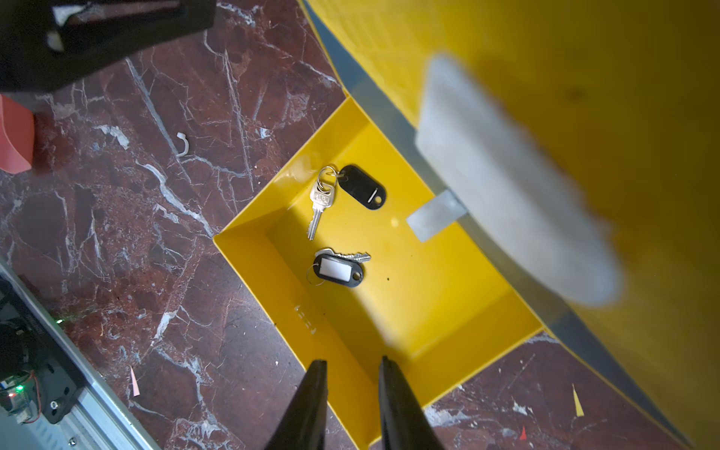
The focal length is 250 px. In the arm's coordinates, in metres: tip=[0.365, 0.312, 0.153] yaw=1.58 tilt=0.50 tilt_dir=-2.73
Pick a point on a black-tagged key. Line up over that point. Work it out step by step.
Black-tagged key: pixel (356, 182)
Where the gripper would land: (385, 285)
Error right in the image ≈ -0.026 m
Error up in the image ≈ 0.088 m
Image right, in the arm's axes = (cos(yaw), sin(yaw)) = (cos(1.58), sin(1.58)) = (-0.009, 1.000)
Image up, in the arm's axes = (-sin(yaw), cos(yaw)) = (-1.000, -0.009)
Move = error right · image right + error up · image up = -0.026 · (-0.009, 1.000) + 0.088 · (-1.000, -0.009) = (-0.088, -0.027) m
Target = tip + move = (0.365, 0.312) + (-0.088, -0.027) = (0.277, 0.285) m
Length of the move = √((-0.088)² + (-0.027)²) = 0.092 m
Lined up before moving (within 0.02 m)? 0.092 ≥ 0.02, so no
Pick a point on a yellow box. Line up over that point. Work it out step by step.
Yellow box: pixel (433, 310)
Where the gripper would land: (385, 285)
Error right in the image ≈ 0.043 m
Error up in the image ≈ -0.017 m
Image right, in the arm's axes = (cos(yaw), sin(yaw)) = (cos(1.58), sin(1.58)) = (-0.009, 1.000)
Image up, in the arm's axes = (-sin(yaw), cos(yaw)) = (-1.000, -0.009)
Move = error right · image right + error up · image up = 0.043 · (-0.009, 1.000) + (-0.017) · (-1.000, -0.009) = (0.017, 0.043) m
Target = tip + move = (0.365, 0.312) + (0.017, 0.043) = (0.382, 0.355) m
Length of the move = √(0.017² + 0.043²) = 0.046 m
Lined up before moving (within 0.02 m)? 0.046 ≥ 0.02, so no
